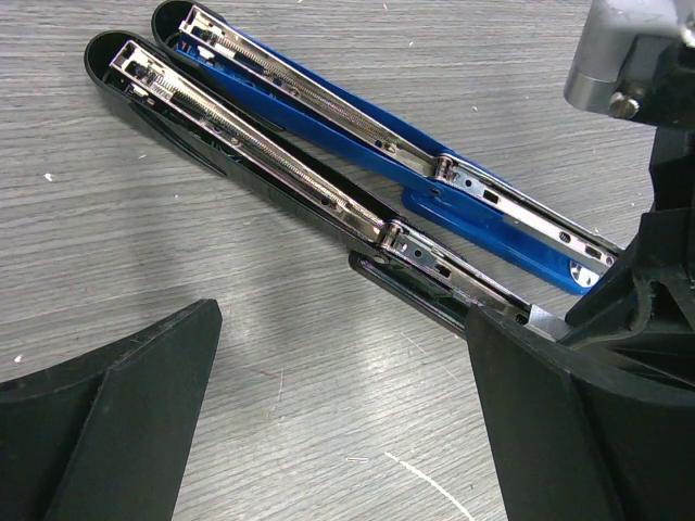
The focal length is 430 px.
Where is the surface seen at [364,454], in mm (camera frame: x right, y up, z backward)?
(8, -97, -214)

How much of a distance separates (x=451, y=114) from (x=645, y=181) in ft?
0.577

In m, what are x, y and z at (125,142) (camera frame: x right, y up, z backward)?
(-0.096, 0.052, -0.183)

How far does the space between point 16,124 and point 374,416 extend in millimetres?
205

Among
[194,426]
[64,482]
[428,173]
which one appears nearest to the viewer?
[64,482]

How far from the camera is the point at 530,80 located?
0.278 metres

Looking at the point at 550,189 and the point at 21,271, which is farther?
the point at 550,189

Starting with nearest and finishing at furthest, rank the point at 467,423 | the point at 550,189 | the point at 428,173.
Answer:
the point at 428,173, the point at 467,423, the point at 550,189

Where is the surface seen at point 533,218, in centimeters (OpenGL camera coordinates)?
(10.2, 2.4, -23.4)

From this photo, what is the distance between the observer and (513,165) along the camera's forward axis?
0.266m

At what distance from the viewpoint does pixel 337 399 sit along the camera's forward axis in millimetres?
211

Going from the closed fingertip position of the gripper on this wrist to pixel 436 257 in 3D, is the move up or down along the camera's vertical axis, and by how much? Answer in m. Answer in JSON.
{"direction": "up", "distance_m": 0.019}

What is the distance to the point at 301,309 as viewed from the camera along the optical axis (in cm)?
20.8

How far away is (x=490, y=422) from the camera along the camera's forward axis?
0.124 metres

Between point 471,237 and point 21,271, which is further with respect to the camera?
point 471,237

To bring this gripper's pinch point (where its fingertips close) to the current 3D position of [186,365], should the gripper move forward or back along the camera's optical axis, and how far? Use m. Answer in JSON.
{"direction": "back", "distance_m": 0.030}

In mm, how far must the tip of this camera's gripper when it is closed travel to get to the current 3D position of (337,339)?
68

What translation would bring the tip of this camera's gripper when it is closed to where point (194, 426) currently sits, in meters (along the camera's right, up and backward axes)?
(-0.044, -0.032, 0.022)

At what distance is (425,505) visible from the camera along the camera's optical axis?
0.739ft

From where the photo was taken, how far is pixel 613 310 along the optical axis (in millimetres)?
165

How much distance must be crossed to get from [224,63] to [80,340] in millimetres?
131

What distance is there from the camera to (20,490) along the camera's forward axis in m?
0.063

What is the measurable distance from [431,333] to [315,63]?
0.514 ft

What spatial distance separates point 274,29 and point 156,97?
0.076 meters

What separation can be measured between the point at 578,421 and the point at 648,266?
0.058 metres

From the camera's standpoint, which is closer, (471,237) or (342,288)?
(342,288)

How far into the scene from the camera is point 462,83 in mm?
256
